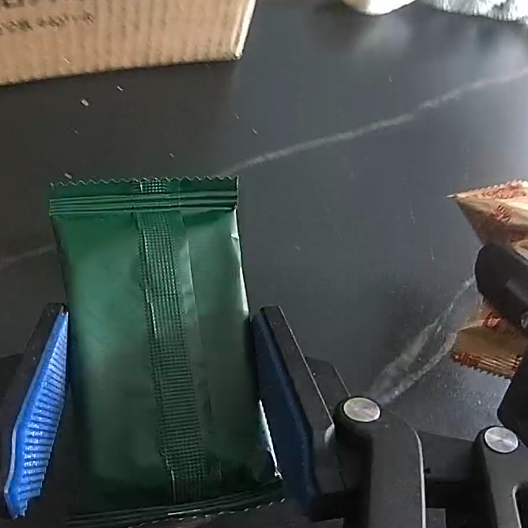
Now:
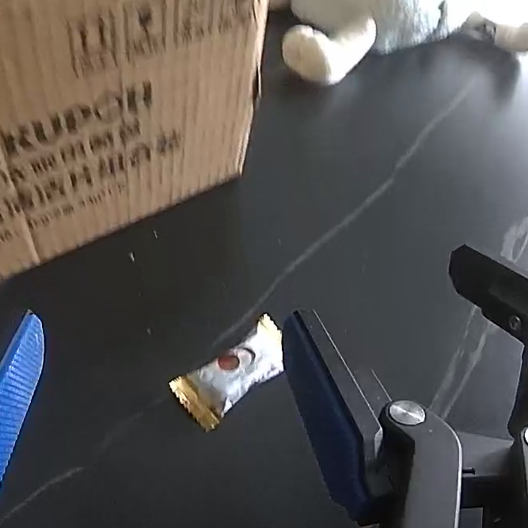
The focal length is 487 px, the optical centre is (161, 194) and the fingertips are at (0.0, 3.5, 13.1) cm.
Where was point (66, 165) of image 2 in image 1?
out of view
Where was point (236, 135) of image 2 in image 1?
[234, 5]
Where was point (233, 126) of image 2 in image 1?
out of view
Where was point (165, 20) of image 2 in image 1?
out of view
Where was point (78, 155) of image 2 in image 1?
out of view
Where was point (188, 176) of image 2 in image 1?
[171, 34]
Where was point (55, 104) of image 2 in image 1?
out of view
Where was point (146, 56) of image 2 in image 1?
out of view
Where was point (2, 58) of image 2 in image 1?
out of view
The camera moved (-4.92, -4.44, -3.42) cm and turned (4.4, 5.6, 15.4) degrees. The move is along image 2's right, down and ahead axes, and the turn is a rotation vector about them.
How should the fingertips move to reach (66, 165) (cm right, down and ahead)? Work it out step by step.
Same point in image 1: out of view, so can't triangulate
Estimated depth ≈ 20.6 cm
Right of the camera = (x − centre x) × depth / focal length = (66 − 161) × 20.6 / 487 = -4.0 cm
Down from the camera = (y − centre y) × depth / focal length = (165 − 194) × 20.6 / 487 = -1.2 cm
Offset = (right, down, depth) − fingertips = (-4.0, -1.2, 20.6) − (0.0, 3.5, 13.1) = (-4.0, -4.7, 7.5) cm
If I closed now, would that point be between the fingertips? no
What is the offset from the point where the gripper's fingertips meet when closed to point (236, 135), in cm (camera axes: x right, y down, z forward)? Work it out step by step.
Same point in image 1: (234, 5)
Lens distortion: large, but it mostly cancels out here
Without the rotation = (234, 5) rotated by (-4.4, -5.6, -15.4) degrees = (139, 41)
Disparity in x = 139 − 236 = -97 px
Pixels from centre = 139 − 161 = -22 px
Depth = (focal length × move right − pixels from centre × move ahead) / disparity = (487 × (-4.92) − (-22) × (-3.42)) / (-97) = (-2396.04 − 75.24) / (-97) = -2471.28 / (-97) = 25.5 cm
Right of the camera = (x − centre x) × depth / focal length = (236 − 161) × 25.5 / 487 = 3.9 cm
Down from the camera = (y − centre y) × depth / focal length = (135 − 194) × 25.5 / 487 = -3.1 cm
Offset = (right, down, depth) − fingertips = (3.9, -3.1, 25.5) − (0.0, 3.5, 13.1) = (3.9, -6.6, 12.4) cm
If I closed now, would that point be between the fingertips? no
